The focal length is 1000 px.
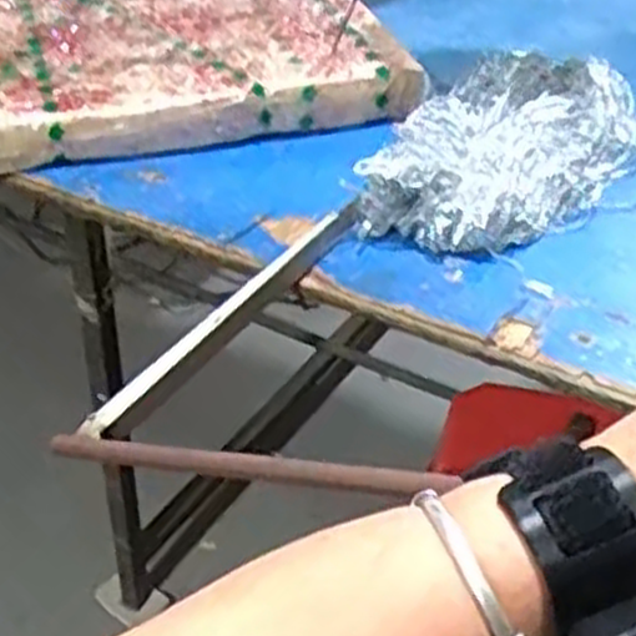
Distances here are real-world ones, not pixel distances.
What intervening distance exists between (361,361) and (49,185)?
101.3 centimetres

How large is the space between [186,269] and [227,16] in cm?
98.5

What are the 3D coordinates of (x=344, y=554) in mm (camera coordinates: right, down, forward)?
(7, 65, 272)

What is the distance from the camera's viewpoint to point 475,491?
0.946ft

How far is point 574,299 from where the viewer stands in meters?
0.76

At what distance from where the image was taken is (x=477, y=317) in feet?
2.43

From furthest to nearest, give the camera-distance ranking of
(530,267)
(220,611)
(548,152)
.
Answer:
(548,152) > (530,267) > (220,611)

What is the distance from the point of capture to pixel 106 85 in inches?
36.81

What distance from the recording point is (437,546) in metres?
0.27

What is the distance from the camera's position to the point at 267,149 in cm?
94.3

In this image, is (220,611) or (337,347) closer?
(220,611)

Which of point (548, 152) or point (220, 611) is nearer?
point (220, 611)

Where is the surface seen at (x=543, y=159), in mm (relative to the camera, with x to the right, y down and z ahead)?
(194, -137, 875)

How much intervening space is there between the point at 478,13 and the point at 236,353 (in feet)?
2.22

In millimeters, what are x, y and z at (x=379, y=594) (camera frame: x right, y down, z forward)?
(16, 73, 262)

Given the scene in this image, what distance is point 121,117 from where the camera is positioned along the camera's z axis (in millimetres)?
911

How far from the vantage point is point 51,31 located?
102.6 centimetres

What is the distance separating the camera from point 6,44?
100.3 centimetres

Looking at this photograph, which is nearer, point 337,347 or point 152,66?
point 152,66

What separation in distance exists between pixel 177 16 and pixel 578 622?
2.991 feet

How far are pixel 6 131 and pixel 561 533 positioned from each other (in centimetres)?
74.3

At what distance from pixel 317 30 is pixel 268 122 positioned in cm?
12.8

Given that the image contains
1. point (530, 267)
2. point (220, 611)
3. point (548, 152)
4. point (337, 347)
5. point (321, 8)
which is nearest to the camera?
point (220, 611)
